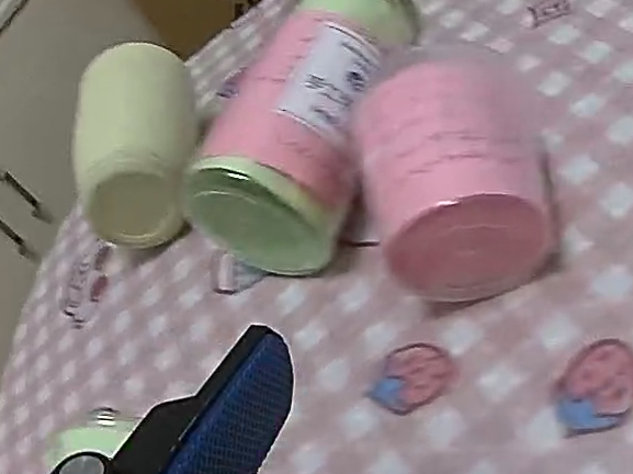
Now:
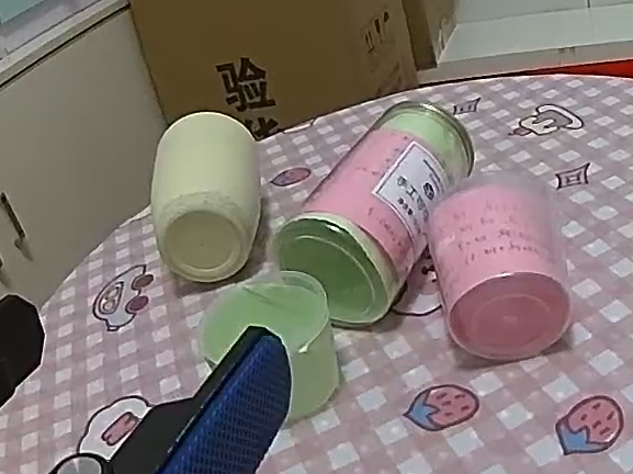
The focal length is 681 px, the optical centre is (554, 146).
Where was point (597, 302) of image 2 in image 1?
[594, 188]
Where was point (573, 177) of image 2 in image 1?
[551, 7]
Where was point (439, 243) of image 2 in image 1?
[365, 159]
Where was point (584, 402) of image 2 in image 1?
[587, 350]
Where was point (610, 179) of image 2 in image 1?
[598, 2]
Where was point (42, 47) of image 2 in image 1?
[5, 10]
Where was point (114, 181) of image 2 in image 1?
hidden
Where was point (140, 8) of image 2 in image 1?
out of view
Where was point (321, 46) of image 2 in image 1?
out of view
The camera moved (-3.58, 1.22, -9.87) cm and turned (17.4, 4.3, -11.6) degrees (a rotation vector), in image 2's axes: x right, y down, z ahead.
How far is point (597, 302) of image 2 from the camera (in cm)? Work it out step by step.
Same point in image 1: (594, 188)
Lens distortion: small
Without the rotation = (594, 188) rotated by (-17.4, -4.3, 11.6) degrees = (512, 407)
Parallax in y = 407 − 302 = 105 px
Pixels from centre = 407 − 146 = 261 px
Depth = (focal length × move down − pixels from centre × move ahead) ÷ parallax = (681 × 1.22 − 261 × (-9.87)) ÷ 105 = (830.82 − (-2576.07)) ÷ 105 = 3406.89 ÷ 105 = 32.4 cm
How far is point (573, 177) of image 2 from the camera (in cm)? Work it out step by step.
Same point in image 1: (551, 7)
Lens distortion: small
Without the rotation = (551, 7) rotated by (-17.4, -4.3, 11.6) degrees = (507, 212)
Parallax in x = 507 − 573 = -66 px
Pixels from centre = 507 − 554 = -47 px
Depth = (focal length × move right − pixels from centre × move ahead) ÷ parallax = (681 × (-3.58) − (-47) × (-9.87)) ÷ (-66) = (-2437.98 − 463.89) ÷ (-66) = -2901.87 ÷ (-66) = 44.0 cm
